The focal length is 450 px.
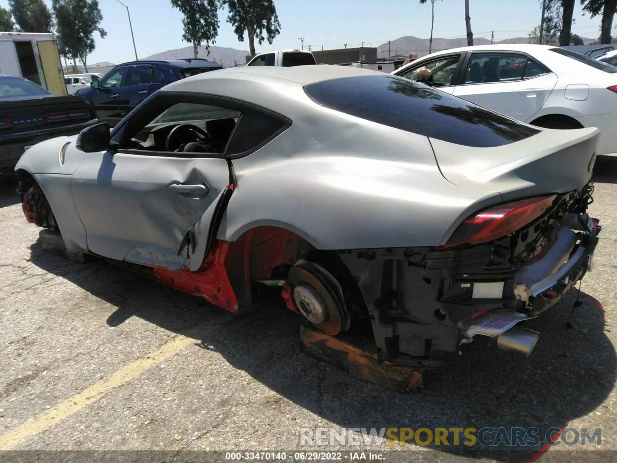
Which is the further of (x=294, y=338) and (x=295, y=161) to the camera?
(x=294, y=338)

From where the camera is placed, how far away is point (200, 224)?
257 centimetres

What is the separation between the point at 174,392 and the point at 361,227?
1385 millimetres

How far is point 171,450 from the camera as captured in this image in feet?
6.69

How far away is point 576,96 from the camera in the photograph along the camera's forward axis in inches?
213

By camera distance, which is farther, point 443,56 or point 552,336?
point 443,56

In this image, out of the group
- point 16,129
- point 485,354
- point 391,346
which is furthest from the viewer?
point 16,129

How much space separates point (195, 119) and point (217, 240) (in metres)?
1.83

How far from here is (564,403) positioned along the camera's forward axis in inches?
85.7

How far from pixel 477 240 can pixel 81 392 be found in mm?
2190

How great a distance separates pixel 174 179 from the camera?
2.71m

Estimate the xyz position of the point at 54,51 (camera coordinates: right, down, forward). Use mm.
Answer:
(-7672, -5427, 13641)

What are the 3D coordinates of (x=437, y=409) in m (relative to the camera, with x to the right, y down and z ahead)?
(0.63, 0.87, 2.20)

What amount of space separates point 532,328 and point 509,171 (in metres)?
1.32

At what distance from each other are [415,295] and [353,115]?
964 mm

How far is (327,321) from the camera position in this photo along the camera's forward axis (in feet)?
7.71

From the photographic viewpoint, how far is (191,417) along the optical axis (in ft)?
7.33

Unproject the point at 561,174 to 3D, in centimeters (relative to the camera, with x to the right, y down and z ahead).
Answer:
(115, -26, 206)

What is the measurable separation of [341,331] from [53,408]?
5.11ft

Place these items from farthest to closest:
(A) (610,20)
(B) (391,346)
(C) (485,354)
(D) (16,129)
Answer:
(A) (610,20), (D) (16,129), (C) (485,354), (B) (391,346)

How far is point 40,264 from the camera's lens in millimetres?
4203

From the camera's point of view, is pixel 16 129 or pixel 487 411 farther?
pixel 16 129

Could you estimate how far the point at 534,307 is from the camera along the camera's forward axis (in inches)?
79.4
